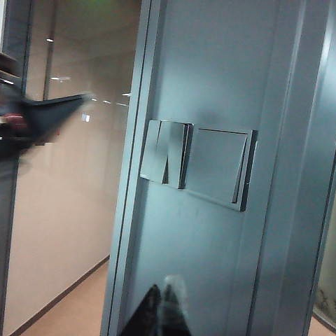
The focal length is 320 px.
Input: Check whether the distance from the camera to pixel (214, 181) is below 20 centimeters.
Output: no
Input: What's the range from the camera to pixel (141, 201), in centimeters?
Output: Close to 49.2 centimeters.
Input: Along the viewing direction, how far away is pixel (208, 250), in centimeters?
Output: About 38.2 centimeters from the camera.
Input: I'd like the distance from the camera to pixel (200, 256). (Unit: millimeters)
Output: Maybe 392 millimeters.
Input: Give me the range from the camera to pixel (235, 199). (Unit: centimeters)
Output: It's 34.5 centimeters away.
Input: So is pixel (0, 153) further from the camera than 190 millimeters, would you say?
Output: yes
